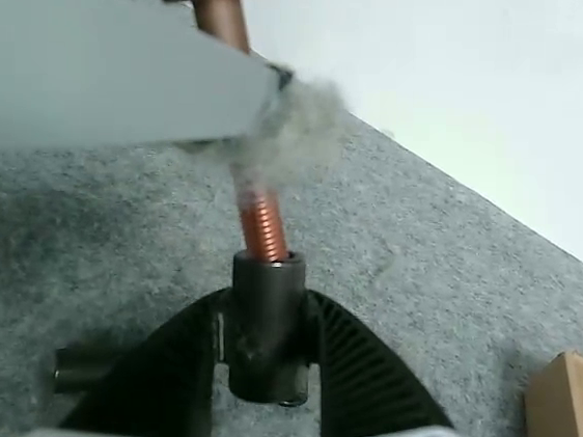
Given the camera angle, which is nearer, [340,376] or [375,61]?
[340,376]

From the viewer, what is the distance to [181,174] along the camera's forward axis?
321mm

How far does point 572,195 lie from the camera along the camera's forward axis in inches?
16.07

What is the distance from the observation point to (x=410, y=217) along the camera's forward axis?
382 mm

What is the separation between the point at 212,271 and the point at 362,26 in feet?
1.006

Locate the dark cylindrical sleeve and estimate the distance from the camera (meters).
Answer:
(271,348), 0.116 meters

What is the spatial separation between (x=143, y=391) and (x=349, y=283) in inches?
8.72

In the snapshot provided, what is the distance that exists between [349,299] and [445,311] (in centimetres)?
7.1

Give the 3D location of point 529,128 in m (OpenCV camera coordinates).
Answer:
(0.206, -0.078, 0.406)

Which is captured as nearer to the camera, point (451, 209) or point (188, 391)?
point (188, 391)

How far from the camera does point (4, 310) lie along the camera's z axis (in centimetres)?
20.7

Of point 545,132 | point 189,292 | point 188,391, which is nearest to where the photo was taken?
point 188,391

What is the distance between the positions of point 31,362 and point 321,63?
396mm

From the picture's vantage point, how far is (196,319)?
0.113 metres

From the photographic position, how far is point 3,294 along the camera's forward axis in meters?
0.213

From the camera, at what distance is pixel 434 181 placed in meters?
0.445

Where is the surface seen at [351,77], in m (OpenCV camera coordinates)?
(0.061, -0.145, 0.478)

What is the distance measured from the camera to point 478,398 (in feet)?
0.867
